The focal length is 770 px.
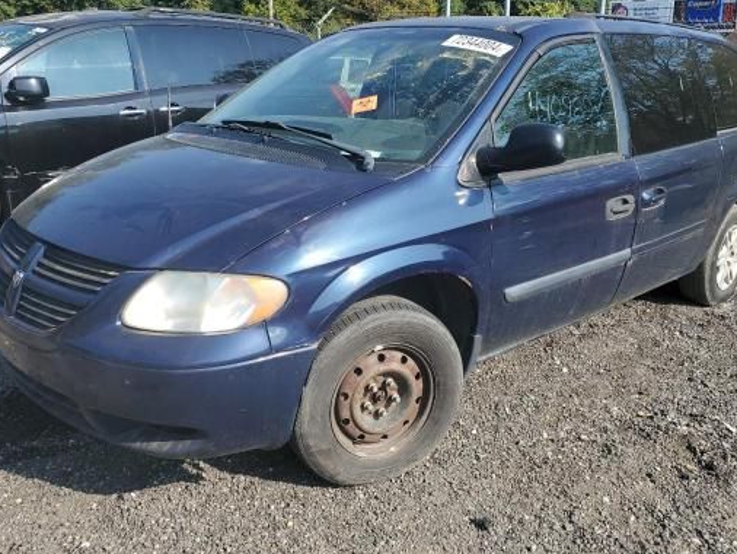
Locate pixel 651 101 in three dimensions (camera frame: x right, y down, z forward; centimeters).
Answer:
(149, -93, 400)

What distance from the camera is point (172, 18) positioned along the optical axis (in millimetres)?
6704

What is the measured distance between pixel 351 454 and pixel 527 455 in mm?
821

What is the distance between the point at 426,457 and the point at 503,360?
1173 millimetres

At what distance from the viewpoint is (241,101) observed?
3.96 metres

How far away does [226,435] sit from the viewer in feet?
8.49

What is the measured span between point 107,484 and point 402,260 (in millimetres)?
1400

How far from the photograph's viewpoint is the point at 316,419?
2.72m

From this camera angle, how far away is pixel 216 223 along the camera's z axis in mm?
2660

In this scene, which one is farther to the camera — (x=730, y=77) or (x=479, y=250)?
(x=730, y=77)

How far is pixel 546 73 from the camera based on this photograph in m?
3.47

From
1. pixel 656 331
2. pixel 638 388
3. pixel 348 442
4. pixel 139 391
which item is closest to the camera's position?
pixel 139 391

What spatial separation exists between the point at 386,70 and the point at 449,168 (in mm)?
784

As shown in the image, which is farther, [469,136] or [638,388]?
[638,388]

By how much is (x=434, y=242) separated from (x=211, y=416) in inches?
40.8

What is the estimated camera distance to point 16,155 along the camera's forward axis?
19.2 ft

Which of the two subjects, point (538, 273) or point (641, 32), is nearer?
point (538, 273)

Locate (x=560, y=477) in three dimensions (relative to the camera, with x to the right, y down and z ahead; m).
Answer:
(0.77, 0.81, 3.11)

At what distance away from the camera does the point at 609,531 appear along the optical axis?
9.16 ft

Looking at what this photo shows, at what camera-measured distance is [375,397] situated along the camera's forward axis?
292 centimetres

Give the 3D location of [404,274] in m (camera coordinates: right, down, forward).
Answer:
(0.13, -0.01, 2.83)

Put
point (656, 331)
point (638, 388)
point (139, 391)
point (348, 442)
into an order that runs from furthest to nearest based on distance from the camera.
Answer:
point (656, 331)
point (638, 388)
point (348, 442)
point (139, 391)

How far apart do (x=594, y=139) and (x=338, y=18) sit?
6837cm
